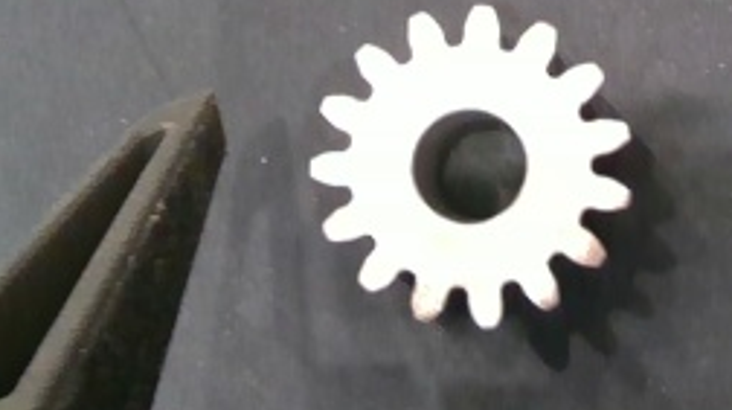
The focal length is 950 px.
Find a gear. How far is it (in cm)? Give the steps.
Position in the image: (469, 82)
Opposite edges: (470, 15), (470, 306)
Apparent span = 306 − 15 = 291 px
Actual span ≈ 3.8 cm
Distance = focal length × actual span ÷ apparent span = 950 × 3.8 ÷ 291 = 12.4 cm
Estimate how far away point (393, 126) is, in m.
0.126
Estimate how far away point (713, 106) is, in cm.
14.6
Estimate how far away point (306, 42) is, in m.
0.149
